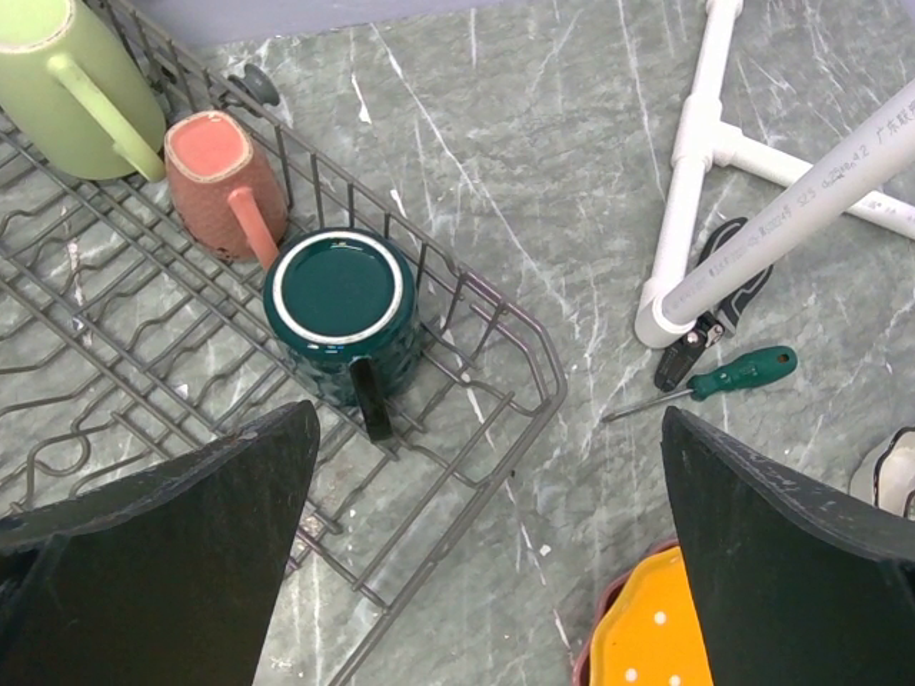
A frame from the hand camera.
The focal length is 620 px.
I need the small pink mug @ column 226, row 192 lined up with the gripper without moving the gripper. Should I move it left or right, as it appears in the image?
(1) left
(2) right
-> 2
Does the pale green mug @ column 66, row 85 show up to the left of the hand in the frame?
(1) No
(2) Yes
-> 2
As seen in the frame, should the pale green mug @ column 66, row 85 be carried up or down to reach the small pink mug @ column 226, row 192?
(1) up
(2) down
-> 2
